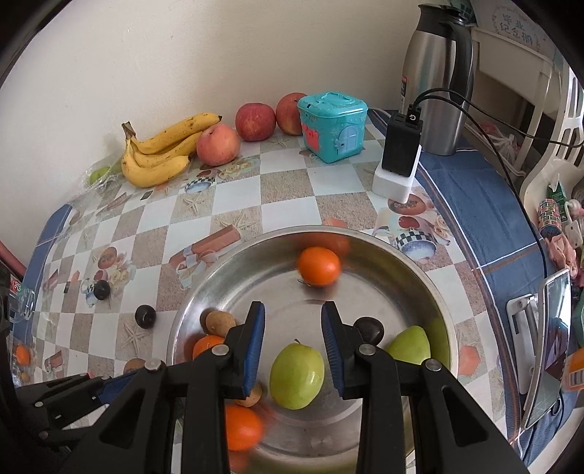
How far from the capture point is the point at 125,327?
20.3cm

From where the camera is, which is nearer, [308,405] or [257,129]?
[308,405]

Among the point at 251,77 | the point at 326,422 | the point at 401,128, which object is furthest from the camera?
the point at 251,77

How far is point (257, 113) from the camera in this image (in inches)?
12.58

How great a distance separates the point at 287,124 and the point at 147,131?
31.9 cm

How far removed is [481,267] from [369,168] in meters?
0.199

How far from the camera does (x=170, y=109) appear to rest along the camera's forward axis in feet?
1.136

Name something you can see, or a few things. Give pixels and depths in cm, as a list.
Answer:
- green fruit [296,375]: 13.3 cm

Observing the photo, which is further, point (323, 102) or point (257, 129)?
point (257, 129)

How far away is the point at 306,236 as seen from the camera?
0.201m

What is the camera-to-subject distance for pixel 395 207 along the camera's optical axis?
244 millimetres

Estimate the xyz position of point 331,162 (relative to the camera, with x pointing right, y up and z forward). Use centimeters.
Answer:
(5.7, 12.6, 29.7)

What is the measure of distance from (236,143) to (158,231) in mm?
178

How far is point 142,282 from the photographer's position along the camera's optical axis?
233mm

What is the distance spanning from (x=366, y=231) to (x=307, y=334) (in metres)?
0.122

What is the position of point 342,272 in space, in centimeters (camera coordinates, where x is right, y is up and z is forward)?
(4.8, -2.0, 20.4)

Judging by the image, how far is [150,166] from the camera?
13.23 inches

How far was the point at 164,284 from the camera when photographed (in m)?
0.227
